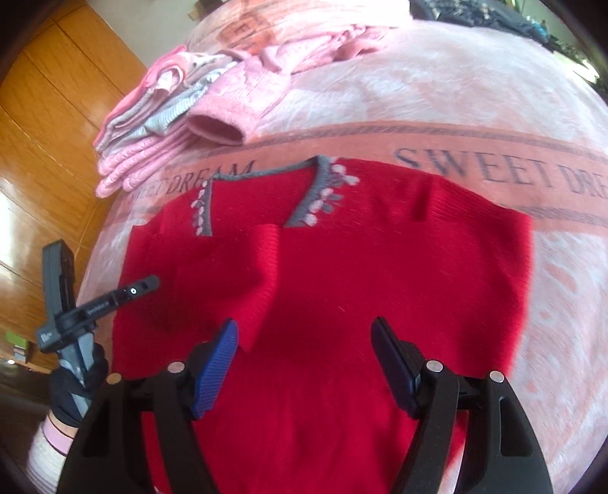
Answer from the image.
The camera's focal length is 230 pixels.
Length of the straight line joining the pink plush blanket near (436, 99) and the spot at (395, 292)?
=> 27.8 centimeters
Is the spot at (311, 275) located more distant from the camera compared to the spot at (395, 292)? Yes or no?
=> Yes
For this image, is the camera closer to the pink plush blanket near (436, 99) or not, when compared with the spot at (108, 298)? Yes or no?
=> No
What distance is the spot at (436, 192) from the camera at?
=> 16.2 centimeters
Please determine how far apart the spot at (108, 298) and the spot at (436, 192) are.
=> 30.9 centimeters
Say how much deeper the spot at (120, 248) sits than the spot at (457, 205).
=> 20.8 centimeters
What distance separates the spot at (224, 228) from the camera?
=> 24.9 centimeters
